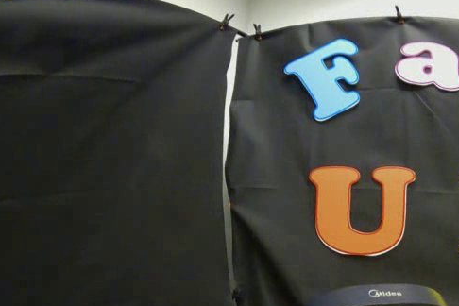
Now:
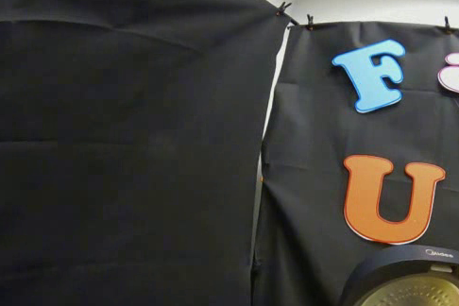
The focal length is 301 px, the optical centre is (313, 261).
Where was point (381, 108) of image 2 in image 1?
[340, 113]
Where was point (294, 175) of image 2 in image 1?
[260, 196]
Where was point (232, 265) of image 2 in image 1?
[214, 293]
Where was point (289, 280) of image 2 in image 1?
[272, 300]
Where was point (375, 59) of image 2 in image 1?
[328, 62]
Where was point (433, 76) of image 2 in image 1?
[391, 70]
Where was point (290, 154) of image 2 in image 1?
[254, 174]
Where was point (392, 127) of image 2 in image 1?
[354, 131]
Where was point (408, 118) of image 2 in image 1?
[370, 120]
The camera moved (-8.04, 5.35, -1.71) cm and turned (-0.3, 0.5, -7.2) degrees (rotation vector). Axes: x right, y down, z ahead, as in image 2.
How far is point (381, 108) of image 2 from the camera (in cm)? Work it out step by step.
Match in image 1: (340, 113)
Lens distortion: too large to triangulate
Depth by eye ≈ 85.6 cm
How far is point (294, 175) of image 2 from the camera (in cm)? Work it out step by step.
Match in image 1: (260, 196)
Lens distortion: too large to triangulate
Depth by eye ≈ 94.2 cm
